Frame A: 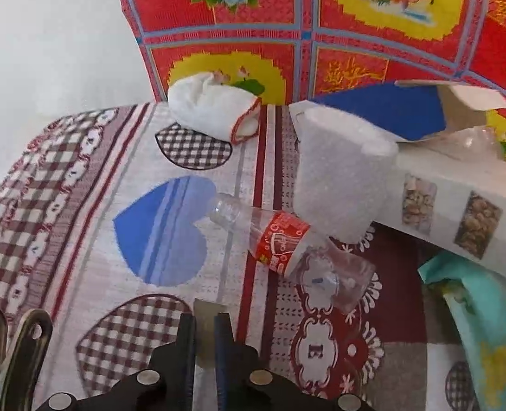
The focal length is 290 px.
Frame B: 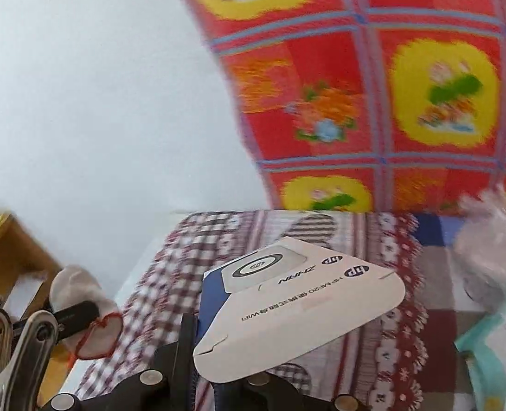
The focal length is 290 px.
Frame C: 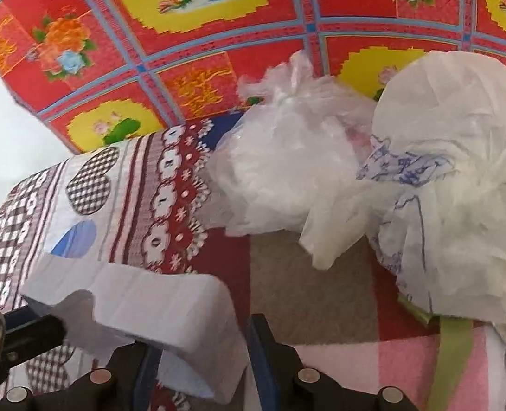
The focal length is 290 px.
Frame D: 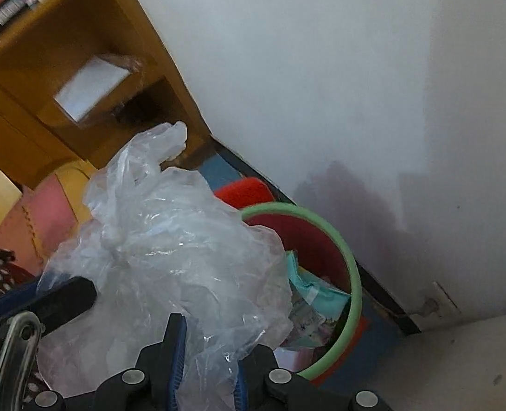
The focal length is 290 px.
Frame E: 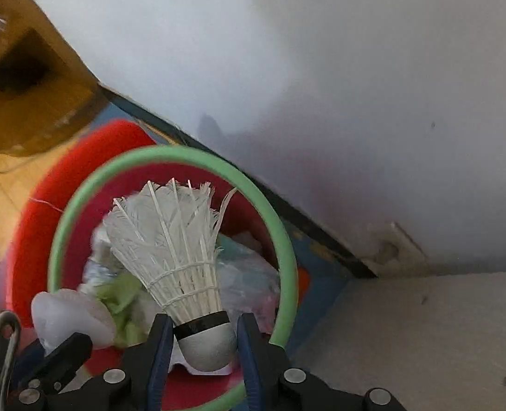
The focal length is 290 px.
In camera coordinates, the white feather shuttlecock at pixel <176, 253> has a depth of 12 centimeters.
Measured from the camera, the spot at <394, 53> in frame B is 21 centimeters away.
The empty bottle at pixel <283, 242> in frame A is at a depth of 14 centimeters.
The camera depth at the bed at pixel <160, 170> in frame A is 21 centimeters.
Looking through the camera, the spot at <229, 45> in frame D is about 45 centimeters away.
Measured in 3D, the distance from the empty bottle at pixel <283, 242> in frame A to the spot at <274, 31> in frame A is 18 centimeters.
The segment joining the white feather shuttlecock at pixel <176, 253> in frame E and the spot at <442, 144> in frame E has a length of 23 centimeters.
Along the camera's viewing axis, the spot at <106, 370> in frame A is 12 centimeters out.
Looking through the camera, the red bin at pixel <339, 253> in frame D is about 36 centimeters away.
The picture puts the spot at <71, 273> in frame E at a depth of 26 centimeters.
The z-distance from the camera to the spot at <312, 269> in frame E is 71 centimeters.
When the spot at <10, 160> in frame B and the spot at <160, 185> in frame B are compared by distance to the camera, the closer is the spot at <160, 185> in frame B.
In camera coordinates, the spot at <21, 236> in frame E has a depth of 23 centimeters.
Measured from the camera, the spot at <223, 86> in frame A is 23 centimeters away.
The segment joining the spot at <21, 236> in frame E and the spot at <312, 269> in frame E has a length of 63 centimeters.
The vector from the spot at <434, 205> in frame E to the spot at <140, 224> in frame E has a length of 30 centimeters.
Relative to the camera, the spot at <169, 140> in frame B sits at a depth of 37 centimeters.
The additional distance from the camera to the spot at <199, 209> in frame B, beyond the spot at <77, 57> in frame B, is 14 centimeters.
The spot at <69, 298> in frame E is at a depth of 14 centimeters.
